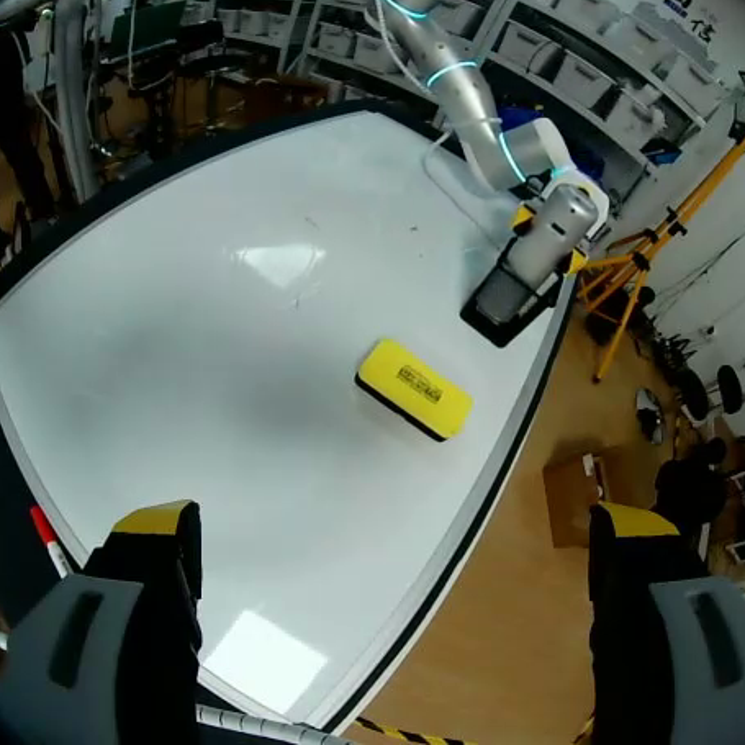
Query: Check the length of the yellow eraser at (436, 405). Use cm. Reply in plain English.
Result: From one end to the other, the yellow eraser at (436, 405) is roughly 10.9 centimeters.
Query: what is distance of the yellow eraser at (436, 405) to the camera
Use cm. Reply in plain English.
Result: The camera depth at the yellow eraser at (436, 405) is 31.8 centimeters.
